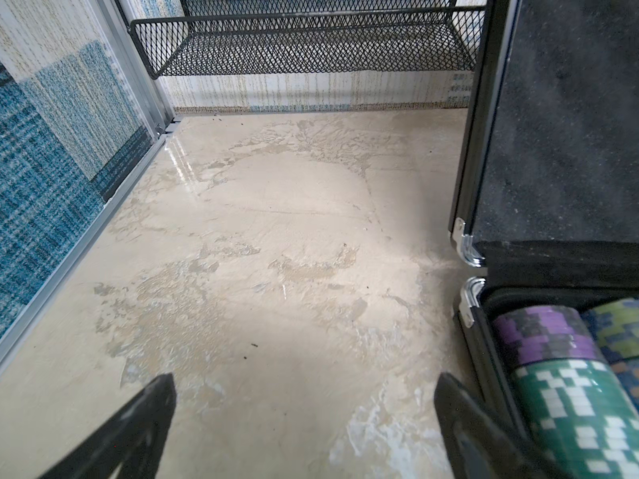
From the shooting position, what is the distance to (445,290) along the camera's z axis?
0.664 ft

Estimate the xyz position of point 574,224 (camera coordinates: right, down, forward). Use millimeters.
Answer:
(151, -9, 168)

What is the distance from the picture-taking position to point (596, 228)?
0.551 ft

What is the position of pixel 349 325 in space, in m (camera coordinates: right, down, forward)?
(0.020, 0.055, 0.187)

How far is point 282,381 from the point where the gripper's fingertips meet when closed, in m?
0.077

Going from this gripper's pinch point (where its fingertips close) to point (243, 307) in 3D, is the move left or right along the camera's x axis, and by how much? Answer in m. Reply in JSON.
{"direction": "left", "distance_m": 0.050}

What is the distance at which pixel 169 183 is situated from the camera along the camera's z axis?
0.283 metres

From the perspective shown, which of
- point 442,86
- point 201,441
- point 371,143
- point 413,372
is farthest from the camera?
point 442,86

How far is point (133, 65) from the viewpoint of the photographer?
1.147 feet

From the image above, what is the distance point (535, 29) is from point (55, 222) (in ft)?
1.371

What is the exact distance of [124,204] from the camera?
0.266 m

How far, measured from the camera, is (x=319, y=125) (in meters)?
0.339

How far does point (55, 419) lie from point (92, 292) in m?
0.084

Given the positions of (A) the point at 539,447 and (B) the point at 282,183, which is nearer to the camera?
(A) the point at 539,447

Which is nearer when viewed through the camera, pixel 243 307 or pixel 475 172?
pixel 475 172

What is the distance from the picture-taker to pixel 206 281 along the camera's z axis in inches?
8.17

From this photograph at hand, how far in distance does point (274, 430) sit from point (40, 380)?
0.159m

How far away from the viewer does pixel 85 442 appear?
0.208 feet

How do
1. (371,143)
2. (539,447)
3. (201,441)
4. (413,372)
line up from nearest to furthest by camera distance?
(539,447)
(201,441)
(413,372)
(371,143)

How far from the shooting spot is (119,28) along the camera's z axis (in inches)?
12.71

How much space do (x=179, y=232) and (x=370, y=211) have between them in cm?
17.7

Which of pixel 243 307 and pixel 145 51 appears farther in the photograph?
pixel 145 51

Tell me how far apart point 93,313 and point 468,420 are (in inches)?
9.50

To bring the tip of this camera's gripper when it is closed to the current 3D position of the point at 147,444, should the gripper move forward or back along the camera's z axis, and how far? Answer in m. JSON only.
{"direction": "back", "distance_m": 0.020}

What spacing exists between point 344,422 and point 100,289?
206 mm

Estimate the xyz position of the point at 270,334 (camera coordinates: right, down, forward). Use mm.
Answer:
(-34, 61, 183)

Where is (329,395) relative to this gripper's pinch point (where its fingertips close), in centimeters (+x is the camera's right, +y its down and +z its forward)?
(1.1, 3.8, 6.4)
